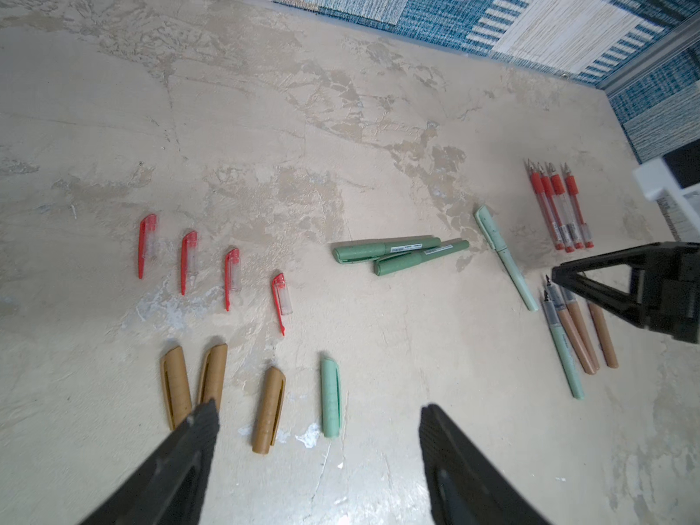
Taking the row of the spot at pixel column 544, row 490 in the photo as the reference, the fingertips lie above it.
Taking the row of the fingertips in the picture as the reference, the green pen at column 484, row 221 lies above it.
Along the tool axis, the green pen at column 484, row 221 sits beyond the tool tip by 292mm.
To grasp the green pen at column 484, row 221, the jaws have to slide right.
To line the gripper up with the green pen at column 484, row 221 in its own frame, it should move 220mm right and 47mm down.
